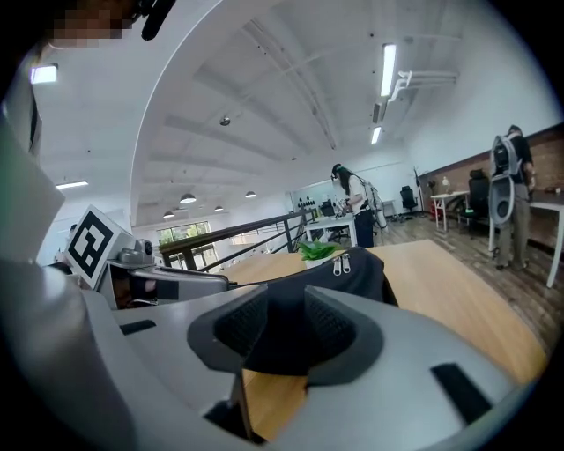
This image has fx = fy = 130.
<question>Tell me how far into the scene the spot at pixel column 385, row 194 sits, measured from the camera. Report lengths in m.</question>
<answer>roughly 4.37 m</answer>
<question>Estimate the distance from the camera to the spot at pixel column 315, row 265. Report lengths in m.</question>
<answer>roughly 0.45 m</answer>
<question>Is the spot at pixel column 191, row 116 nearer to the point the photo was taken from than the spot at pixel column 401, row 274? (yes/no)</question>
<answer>no</answer>
